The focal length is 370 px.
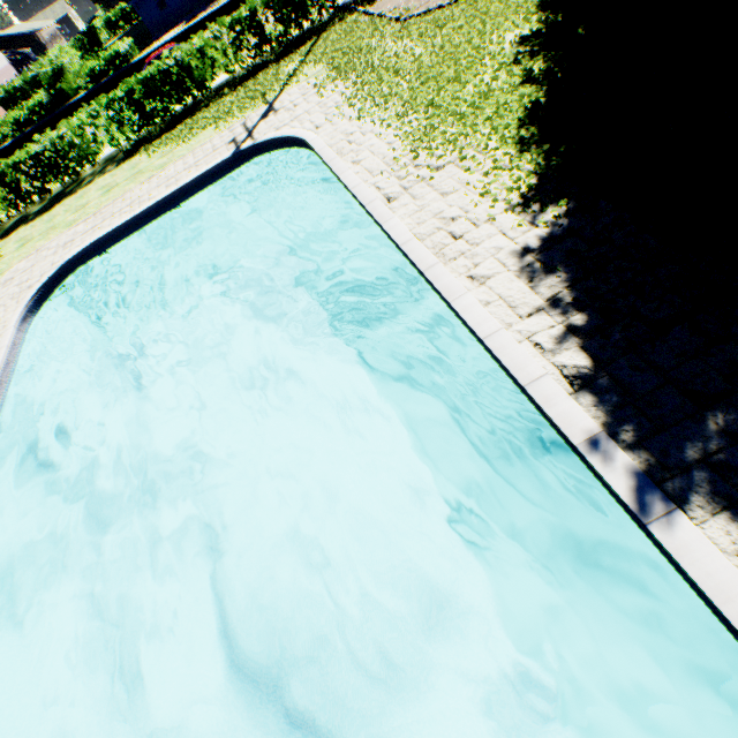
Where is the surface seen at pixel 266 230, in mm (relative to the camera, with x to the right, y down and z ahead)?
(-3766, -5128, 13617)

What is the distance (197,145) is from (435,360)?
12233mm

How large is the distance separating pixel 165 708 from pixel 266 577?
239 centimetres

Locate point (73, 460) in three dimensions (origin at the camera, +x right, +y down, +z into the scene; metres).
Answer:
(-7.93, 2.46, 9.90)

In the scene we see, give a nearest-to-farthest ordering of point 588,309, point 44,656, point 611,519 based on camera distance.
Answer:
1. point 611,519
2. point 588,309
3. point 44,656

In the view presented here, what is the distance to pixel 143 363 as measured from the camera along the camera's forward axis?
486 inches

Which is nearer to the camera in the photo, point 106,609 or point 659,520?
point 659,520

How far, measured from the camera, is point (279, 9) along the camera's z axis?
15.2 metres

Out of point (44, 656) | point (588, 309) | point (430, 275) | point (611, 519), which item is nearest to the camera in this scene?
point (611, 519)

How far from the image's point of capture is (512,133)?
685 centimetres

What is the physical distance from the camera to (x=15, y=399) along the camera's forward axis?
934 cm

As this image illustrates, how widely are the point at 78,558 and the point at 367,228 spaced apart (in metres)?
10.2

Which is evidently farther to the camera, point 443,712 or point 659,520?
point 443,712

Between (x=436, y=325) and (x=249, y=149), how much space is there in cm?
879

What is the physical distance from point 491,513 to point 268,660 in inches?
166

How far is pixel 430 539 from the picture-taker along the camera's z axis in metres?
5.94

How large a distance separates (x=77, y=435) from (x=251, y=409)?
219 inches

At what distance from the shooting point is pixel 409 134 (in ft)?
27.2

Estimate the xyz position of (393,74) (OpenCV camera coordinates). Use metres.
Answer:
(0.70, -8.31, 10.41)

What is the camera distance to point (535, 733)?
432 cm

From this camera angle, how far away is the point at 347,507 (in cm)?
677

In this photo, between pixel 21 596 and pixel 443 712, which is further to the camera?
pixel 21 596

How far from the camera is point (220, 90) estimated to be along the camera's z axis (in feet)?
53.1
